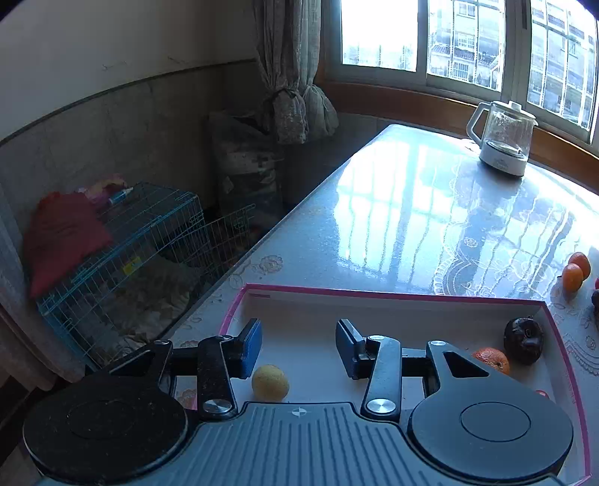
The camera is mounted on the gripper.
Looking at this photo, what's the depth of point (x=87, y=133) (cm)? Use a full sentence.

Point (x=87, y=133) appears at a camera distance of 87.6 cm.

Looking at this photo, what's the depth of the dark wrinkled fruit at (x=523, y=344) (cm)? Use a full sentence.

The dark wrinkled fruit at (x=523, y=344) appears at a camera distance of 17.4 cm.

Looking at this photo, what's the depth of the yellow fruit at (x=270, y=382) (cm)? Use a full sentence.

The yellow fruit at (x=270, y=382) appears at a camera distance of 17.8 cm.

